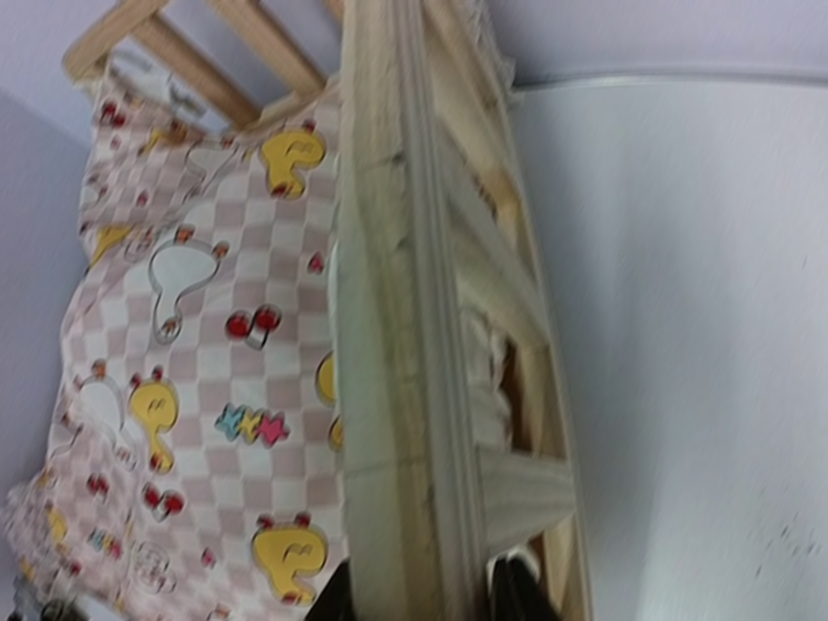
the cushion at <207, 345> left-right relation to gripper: left
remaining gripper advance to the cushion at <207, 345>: 13.0 cm
